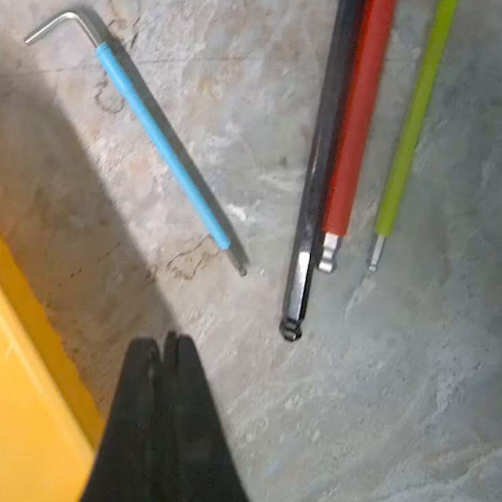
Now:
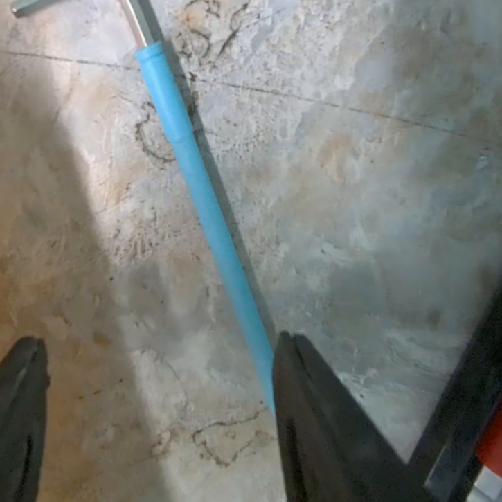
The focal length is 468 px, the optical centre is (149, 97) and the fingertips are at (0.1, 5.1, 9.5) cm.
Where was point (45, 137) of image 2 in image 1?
[47, 115]
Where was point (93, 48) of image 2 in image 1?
[63, 61]
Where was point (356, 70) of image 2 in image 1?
[205, 38]
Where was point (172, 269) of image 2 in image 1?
[133, 171]
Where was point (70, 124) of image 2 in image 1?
[60, 105]
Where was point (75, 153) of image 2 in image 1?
[66, 120]
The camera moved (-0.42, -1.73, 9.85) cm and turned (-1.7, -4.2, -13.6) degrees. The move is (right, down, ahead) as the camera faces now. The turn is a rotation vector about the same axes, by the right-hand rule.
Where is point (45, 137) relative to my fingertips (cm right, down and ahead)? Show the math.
In image 1: (47, 115)
Lens distortion: small
Corrected for the turn = (47, 115) rotated by (1.7, 4.2, 13.6) degrees = (82, 81)
Parallax in y = 81 − 137 = -56 px
Pixels from centre = 81 − 97 = -16 px
Depth = (focal length × move down − pixels from centre × move ahead) ÷ parallax = (468 × (-1.73) − (-16) × 9.85) ÷ (-56) = (-809.64 − (-157.6)) ÷ (-56) = -652.04 ÷ (-56) = 11.6 cm
Right of the camera = (x − centre x) × depth ÷ focal length = (45 − 149) × 11.6 ÷ 468 = -2.6 cm
Down from the camera = (y − centre y) × depth ÷ focal length = (137 − 97) × 11.6 ÷ 468 = 1.0 cm
From the fingertips = (right, down, depth) − fingertips = (-2.6, 1.0, 11.6) − (0.1, 5.1, 9.5) = (-2.7, -4.1, 2.1) cm
Is that point where the fingertips would close? no
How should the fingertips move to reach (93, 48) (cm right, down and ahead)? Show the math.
In image 1: (63, 61)
Lens distortion: small
Corrected for the turn = (63, 61) rotated by (1.7, 4.2, 13.6) degrees = (110, 32)
Parallax in x = 110 − 93 = 17 px
Pixels from centre = 110 − 149 = -39 px
Depth = (focal length × move right − pixels from centre × move ahead) ÷ parallax = (468 × (-0.42) − (-39) × 9.85) ÷ 17 = (-196.56 − (-384.15)) ÷ 17 = 187.59 ÷ 17 = 11.0 cm
Right of the camera = (x − centre x) × depth ÷ focal length = (93 − 149) × 11.0 ÷ 468 = -1.3 cm
Down from the camera = (y − centre y) × depth ÷ focal length = (48 − 97) × 11.0 ÷ 468 = -1.2 cm
From the fingertips = (right, down, depth) − fingertips = (-1.3, -1.2, 11.0) − (0.1, 5.1, 9.5) = (-1.4, -6.3, 1.5) cm
Is that point where the fingertips would close? no
